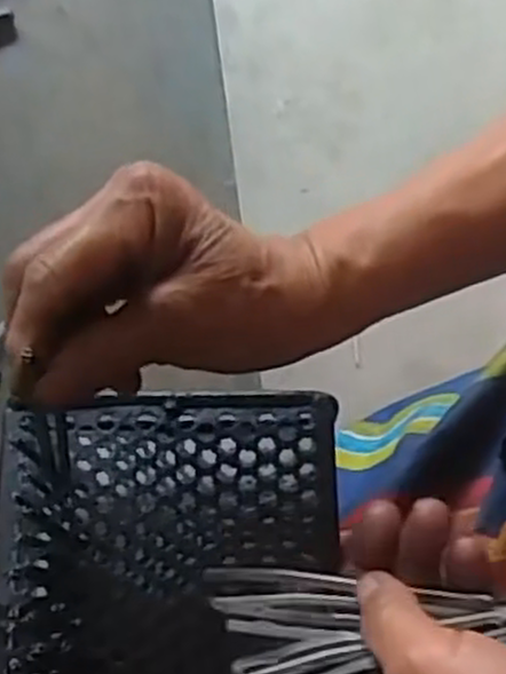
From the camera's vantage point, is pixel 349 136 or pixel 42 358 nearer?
pixel 42 358

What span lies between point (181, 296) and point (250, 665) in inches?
5.10

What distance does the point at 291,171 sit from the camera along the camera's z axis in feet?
3.727

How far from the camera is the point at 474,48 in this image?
1185mm

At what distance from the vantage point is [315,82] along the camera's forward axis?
1192 mm

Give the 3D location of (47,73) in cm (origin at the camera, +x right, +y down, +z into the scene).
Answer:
(-12.6, -15.8, 56.0)

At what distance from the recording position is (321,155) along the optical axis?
1148 mm

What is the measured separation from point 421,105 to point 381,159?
0.305ft

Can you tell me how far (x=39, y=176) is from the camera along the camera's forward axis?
0.537m

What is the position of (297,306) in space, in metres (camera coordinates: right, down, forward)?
(0.015, -0.010, 0.319)

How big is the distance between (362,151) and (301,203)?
0.347 ft

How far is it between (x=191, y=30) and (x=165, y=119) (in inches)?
2.42

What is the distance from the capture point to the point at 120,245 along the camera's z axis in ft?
0.974

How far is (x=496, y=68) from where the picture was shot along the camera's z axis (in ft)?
3.856

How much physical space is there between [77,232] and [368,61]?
97.6 centimetres

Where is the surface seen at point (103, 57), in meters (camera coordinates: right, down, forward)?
(-0.092, -0.169, 0.566)

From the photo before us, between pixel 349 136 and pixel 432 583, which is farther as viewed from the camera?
pixel 349 136

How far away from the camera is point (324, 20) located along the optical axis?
4.005 feet

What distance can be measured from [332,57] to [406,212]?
36.35 inches

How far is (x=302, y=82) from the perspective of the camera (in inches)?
46.96
